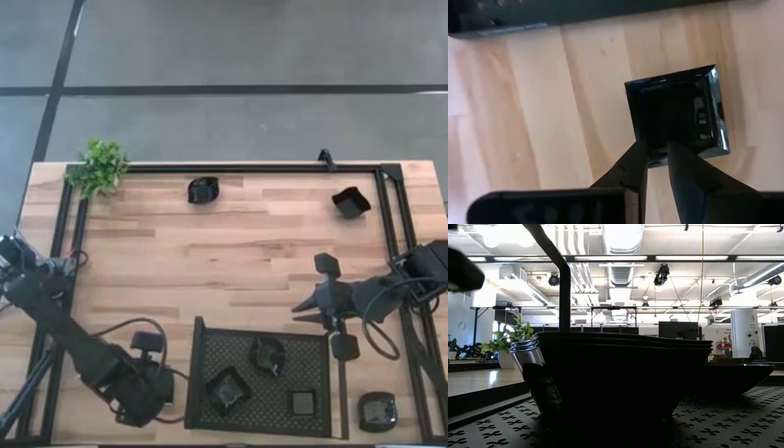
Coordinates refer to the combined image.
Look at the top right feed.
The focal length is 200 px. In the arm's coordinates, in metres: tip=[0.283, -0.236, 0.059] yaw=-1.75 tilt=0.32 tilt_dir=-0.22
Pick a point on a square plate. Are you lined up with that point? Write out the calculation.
Square plate: pixel (679, 116)
Going straight down, the gripper lands at: (654, 139)
Error right in the image ≈ 0.017 m
Error up in the image ≈ 0.016 m
Image right, in the arm's axes = (cos(yaw), sin(yaw)) = (cos(-1.75), sin(-1.75)) = (-0.178, -0.984)
Image up, in the arm's axes = (-sin(yaw), cos(yaw)) = (0.984, -0.178)
Move = error right × image right + error up × image up = 0.017 × (-0.178, -0.984) + 0.016 × (0.984, -0.178) = (0.013, -0.020) m
New position = tip + move = (0.283, -0.236) + (0.013, -0.020) = (0.296, -0.256) m
Distance to move = √(0.013² + (-0.020)²) = 0.024 m
Lined up (within 0.02 m)? 0.024 ≥ 0.02, so no
